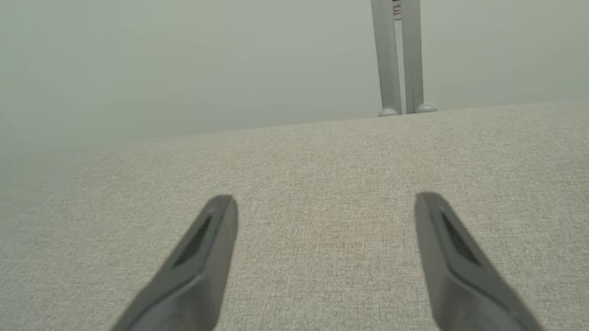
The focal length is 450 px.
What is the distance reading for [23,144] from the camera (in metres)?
1.014

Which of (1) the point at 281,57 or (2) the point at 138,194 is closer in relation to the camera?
(2) the point at 138,194

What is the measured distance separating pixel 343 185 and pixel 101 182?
266mm

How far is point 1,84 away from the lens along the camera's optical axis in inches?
37.09

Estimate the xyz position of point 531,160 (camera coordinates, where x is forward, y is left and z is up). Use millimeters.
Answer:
(359, -196, 4)

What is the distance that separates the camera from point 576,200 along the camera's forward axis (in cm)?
30.6

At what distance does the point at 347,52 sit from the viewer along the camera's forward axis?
0.790m

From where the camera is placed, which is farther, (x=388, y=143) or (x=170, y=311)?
(x=388, y=143)

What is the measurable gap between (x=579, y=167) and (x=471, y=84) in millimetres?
470

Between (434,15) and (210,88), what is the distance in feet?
1.404

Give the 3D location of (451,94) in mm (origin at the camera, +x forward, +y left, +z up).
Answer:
(794, -285, 128)

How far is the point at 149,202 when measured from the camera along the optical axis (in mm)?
419

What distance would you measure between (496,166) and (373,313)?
0.178 meters

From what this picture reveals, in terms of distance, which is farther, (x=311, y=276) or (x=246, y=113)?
(x=246, y=113)

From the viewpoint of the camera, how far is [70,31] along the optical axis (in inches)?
33.63

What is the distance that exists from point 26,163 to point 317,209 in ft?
1.431

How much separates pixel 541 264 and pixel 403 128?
22.9 centimetres

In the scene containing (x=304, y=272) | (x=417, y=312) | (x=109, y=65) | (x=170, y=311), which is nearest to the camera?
(x=170, y=311)

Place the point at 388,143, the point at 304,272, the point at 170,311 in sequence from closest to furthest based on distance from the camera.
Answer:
the point at 170,311 → the point at 304,272 → the point at 388,143

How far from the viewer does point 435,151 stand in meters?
0.401

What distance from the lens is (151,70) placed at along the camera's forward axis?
0.870 m

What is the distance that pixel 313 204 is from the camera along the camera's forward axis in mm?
361

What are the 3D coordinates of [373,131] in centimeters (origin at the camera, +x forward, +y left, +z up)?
(47.1, -8.6, 3.6)
